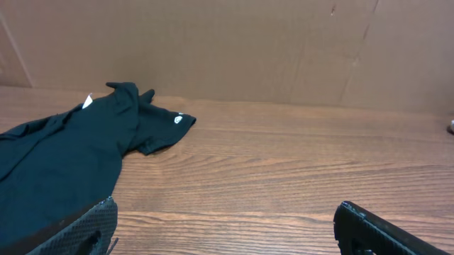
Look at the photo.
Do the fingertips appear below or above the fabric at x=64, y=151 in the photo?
Below
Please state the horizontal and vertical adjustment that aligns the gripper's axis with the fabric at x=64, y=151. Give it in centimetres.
Left 22.8cm / down 9.7cm
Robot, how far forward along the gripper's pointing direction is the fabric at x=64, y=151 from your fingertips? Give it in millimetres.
~200mm
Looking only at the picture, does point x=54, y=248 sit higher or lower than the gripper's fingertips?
Lower
